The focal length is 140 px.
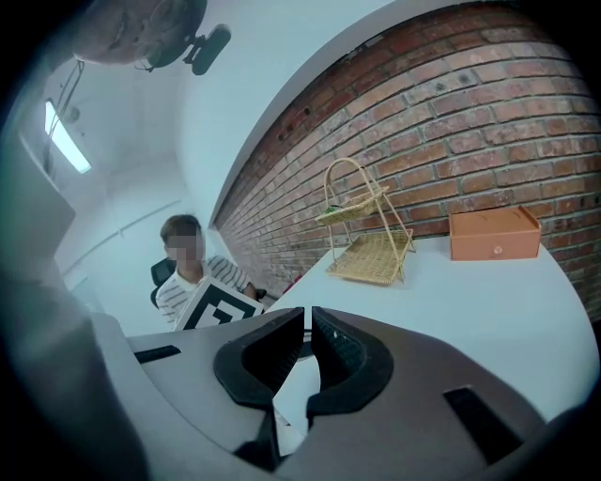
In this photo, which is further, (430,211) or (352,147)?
(352,147)

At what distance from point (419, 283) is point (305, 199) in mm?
596

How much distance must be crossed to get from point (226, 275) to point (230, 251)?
71.72 inches

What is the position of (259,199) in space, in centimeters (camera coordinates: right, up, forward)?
(-33.9, 29.5, 98.0)

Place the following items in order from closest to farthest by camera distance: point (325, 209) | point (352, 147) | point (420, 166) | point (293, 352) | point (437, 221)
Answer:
point (293, 352) → point (420, 166) → point (437, 221) → point (352, 147) → point (325, 209)

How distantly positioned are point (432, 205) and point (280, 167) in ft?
2.319

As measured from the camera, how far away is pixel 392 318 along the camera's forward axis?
0.807 feet

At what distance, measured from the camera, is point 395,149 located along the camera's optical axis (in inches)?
14.28

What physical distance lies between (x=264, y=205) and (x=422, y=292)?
98.4 centimetres

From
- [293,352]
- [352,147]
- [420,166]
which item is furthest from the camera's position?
[352,147]

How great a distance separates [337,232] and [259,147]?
2.190 ft

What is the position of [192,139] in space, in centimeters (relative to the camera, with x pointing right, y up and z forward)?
(-119.7, 105.6, 106.1)

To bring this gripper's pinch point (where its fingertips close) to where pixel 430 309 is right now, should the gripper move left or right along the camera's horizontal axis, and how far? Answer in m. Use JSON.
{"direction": "right", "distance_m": 0.253}

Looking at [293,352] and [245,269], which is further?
[245,269]

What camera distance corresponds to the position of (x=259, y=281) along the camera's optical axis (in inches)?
79.05

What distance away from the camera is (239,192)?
1.129 meters

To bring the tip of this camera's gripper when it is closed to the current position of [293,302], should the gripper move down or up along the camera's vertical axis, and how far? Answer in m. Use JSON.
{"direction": "down", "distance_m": 0.158}

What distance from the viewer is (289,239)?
3.160ft

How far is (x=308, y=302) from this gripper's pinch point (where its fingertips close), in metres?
0.348

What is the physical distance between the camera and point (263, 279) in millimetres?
1825

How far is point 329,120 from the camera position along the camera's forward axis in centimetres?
44.2

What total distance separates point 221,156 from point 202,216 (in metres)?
1.850

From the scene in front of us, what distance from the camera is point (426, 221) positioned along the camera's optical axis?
0.397 m

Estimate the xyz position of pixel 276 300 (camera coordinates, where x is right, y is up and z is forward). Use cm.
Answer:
(-42.2, -84.9, 190.1)

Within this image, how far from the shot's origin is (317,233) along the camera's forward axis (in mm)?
764

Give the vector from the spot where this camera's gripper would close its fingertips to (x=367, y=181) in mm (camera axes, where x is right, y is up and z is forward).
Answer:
(154, 194, 206)

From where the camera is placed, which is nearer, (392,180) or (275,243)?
(392,180)
